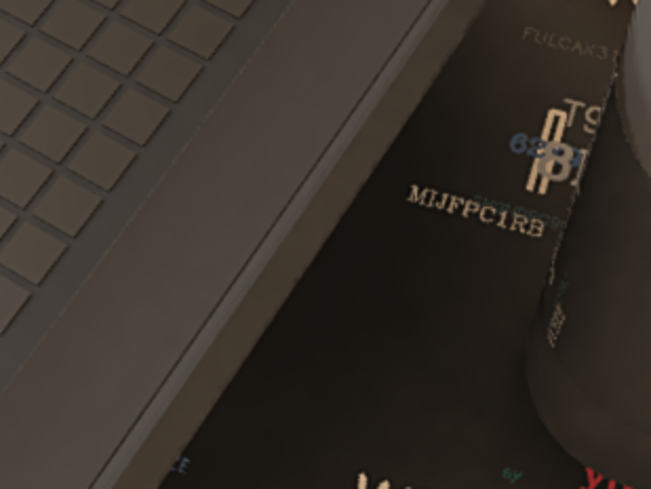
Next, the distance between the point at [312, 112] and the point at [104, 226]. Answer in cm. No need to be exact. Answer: 15 centimetres.
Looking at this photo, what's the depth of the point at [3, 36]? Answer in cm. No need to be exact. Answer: 53 centimetres.
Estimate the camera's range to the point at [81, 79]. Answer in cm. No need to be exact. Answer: 52 centimetres.
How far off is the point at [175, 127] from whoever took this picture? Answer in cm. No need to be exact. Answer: 51 centimetres.
